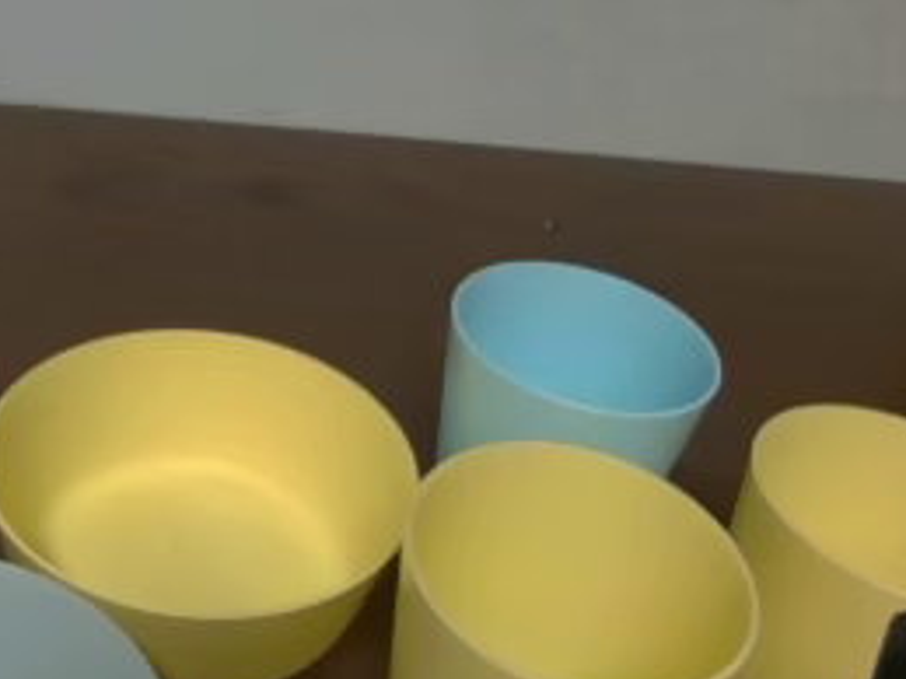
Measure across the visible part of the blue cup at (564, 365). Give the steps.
True span ≈ 7.4 cm
Edge pixels: (451, 359), (719, 375)
Span in the image = √((719 - 451)² + (375 - 359)²) = 268 px
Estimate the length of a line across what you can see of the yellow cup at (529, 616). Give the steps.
True span ≈ 7.3 cm
Edge pixels: (398, 615), (755, 620)
Span in the image = √((755 - 398)² + (620 - 615)²) = 357 px
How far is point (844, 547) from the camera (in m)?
0.313
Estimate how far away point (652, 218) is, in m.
0.588
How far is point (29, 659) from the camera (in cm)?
26.1
